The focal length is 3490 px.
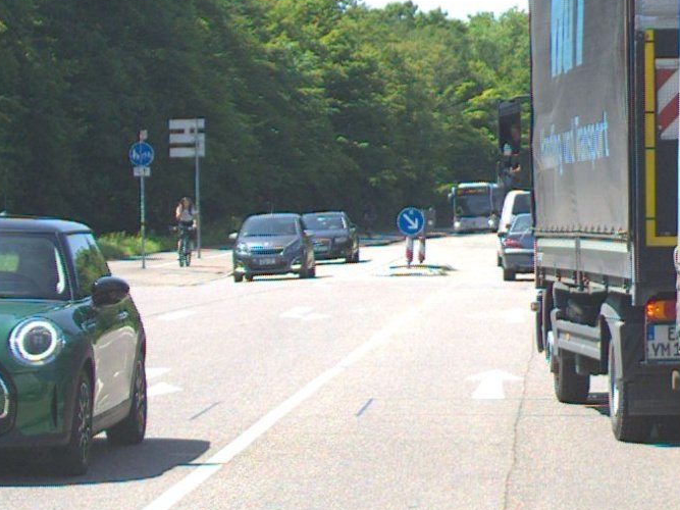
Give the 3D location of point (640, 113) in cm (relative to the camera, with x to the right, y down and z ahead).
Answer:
(169, -79, 1959)

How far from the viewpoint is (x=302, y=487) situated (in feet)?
61.3

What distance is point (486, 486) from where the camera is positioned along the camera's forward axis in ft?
61.5

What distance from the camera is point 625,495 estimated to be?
18016 mm

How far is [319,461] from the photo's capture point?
20.2 m

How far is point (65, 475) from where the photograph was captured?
19355mm

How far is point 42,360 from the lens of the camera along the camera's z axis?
19.0 m

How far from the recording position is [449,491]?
18.4 meters

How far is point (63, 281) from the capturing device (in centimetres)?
2106

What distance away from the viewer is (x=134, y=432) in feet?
74.6
